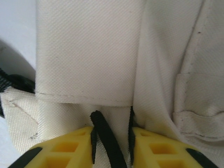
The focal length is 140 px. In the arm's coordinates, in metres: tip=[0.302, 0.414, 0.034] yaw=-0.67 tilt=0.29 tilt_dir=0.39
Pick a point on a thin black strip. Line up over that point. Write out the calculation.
Thin black strip: at (105, 140)
Where the gripper would land: (113, 133)
Gap right in the image ~ -0.007 m
Gap up in the image ~ 0.007 m, after correcting for the viewing angle (in raw pixels, the point is below the landing spot)
Image right, in the arm's axes = (cos(yaw), sin(yaw)) = (cos(-0.67), sin(-0.67)) = (0.784, -0.621)
Image up, in the arm's axes = (-sin(yaw), cos(yaw)) = (0.621, 0.784)
Move = gap right * image right + gap up * image up = -0.007 * (0.784, -0.621) + 0.007 * (0.621, 0.784) = (-0.001, 0.010) m
New position = tip + move = (0.302, 0.414) + (-0.001, 0.010) = (0.301, 0.424) m
Length of the move = sqrt((-0.001)**2 + 0.010**2) = 0.010 m
Already lined up (within 0.02 m)? 0.010 < 0.02, so yes
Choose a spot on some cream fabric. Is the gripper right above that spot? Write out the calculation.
Cream fabric: at (88, 53)
Where the gripper would land: (113, 133)
Gap right in the image ~ -0.014 m
Gap up in the image ~ 0.054 m
Image right, in the arm's axes = (cos(yaw), sin(yaw)) = (cos(-0.67), sin(-0.67)) = (0.784, -0.621)
Image up, in the arm's axes = (-sin(yaw), cos(yaw)) = (0.621, 0.784)
Move = gap right * image right + gap up * image up = -0.014 * (0.784, -0.621) + 0.054 * (0.621, 0.784) = (0.023, 0.051) m
New position = tip + move = (0.302, 0.414) + (0.023, 0.051) = (0.325, 0.465) m
Length of the move = sqrt(0.023**2 + 0.051**2) = 0.056 m
Lined up (within 0.02 m)? 0.056 >= 0.02, so no
